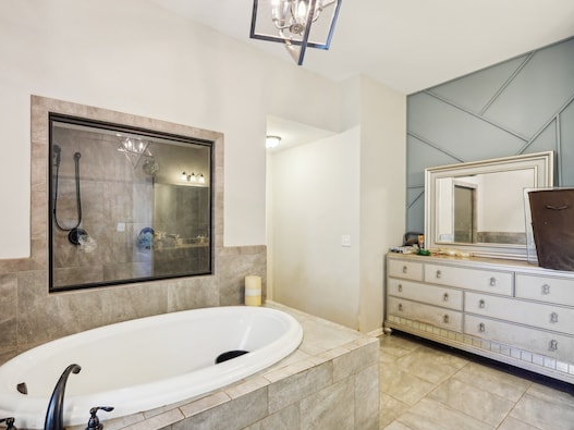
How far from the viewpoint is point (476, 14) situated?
227 centimetres

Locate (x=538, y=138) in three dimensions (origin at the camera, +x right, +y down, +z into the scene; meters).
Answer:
(2.22, -0.68, 2.78)

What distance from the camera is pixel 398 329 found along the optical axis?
3203 mm

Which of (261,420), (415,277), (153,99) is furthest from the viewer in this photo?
(415,277)

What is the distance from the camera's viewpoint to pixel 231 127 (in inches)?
91.7

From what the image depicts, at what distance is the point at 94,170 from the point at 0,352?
1.11 m

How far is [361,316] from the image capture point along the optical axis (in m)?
2.99

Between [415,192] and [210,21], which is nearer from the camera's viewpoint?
[210,21]

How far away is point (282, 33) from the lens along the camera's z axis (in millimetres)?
1465

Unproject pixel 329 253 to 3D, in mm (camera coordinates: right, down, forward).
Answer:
(452, 419, 3238)

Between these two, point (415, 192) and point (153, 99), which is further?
point (415, 192)

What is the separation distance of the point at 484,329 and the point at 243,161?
2.48 meters

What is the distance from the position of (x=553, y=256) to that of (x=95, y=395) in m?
2.97

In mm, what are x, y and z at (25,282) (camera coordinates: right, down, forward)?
(-1437, 370, 1471)

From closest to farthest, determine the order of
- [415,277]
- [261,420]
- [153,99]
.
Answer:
[261,420]
[153,99]
[415,277]

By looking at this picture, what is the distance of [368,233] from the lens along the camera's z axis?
309 cm

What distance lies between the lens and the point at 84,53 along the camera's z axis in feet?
5.41

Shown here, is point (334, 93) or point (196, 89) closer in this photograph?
point (196, 89)

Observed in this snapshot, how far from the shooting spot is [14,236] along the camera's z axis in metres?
1.44

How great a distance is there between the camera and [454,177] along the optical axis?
10.5 ft

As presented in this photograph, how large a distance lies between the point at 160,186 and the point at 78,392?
4.33 ft

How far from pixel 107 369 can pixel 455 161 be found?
11.7ft

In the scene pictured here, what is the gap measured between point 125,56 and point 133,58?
1.8 inches
